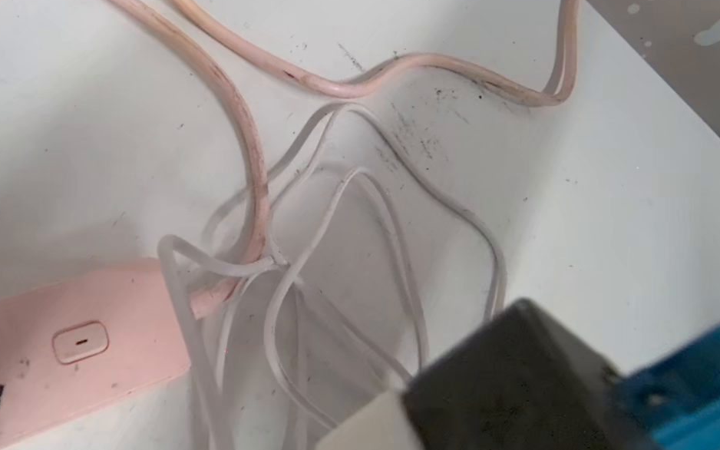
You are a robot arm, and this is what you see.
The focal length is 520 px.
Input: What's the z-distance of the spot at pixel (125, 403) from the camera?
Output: About 19.0 cm
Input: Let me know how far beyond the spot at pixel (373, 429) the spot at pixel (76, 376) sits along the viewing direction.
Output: About 7.2 cm
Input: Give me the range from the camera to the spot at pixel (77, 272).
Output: About 19.1 cm
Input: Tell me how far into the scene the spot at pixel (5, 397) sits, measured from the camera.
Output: About 14.4 cm
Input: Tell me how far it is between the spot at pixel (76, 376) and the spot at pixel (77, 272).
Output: About 4.9 cm
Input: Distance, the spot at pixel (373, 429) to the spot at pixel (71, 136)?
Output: About 18.7 cm
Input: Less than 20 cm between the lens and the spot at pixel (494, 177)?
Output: No
